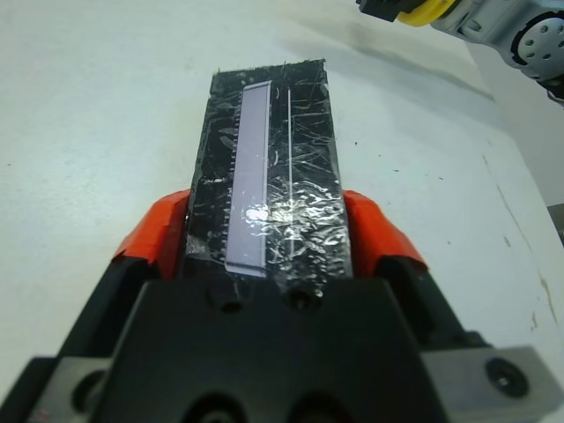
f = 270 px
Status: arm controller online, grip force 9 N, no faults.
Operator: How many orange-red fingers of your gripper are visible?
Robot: Two orange-red fingers are visible.
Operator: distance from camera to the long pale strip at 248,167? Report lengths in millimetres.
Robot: ~113 mm
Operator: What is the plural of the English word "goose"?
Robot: The plural of "goose" is "geese".
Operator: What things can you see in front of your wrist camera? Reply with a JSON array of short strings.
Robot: ["shiny black rectangular object with a pale strip on it", "orange-red gripper fingers", "white surface", "grey, black and yellow mechanical part"]
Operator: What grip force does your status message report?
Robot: 9 N
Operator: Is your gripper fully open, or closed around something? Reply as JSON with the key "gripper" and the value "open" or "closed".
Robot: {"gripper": "closed"}
